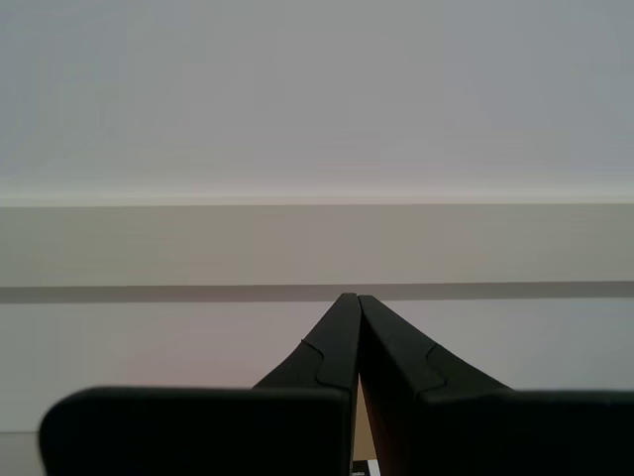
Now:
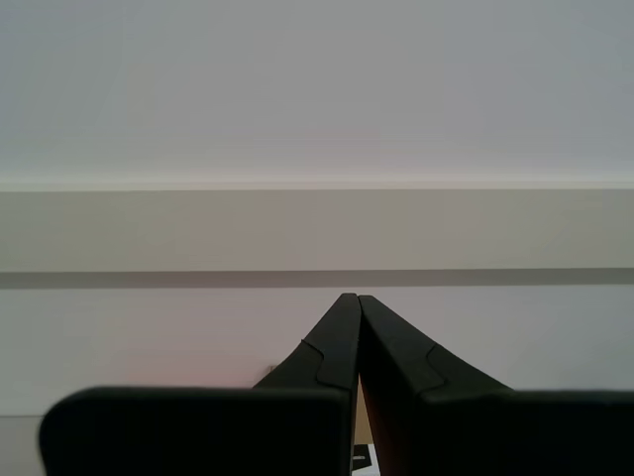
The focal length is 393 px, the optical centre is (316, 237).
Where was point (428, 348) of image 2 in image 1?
on the gripper
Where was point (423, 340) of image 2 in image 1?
on the gripper
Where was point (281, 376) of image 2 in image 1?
on the gripper
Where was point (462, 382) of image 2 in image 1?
on the gripper
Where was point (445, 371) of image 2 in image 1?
on the gripper
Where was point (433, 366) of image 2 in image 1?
on the gripper
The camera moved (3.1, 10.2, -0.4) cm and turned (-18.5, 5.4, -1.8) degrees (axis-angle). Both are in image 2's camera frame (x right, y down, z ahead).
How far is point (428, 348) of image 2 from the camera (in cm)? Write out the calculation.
In image 1: it moves with the camera, so can't triangulate
Estimated depth ≈ 7.0 cm
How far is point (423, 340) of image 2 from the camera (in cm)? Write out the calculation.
In image 1: it moves with the camera, so can't triangulate
Estimated depth ≈ 7.4 cm
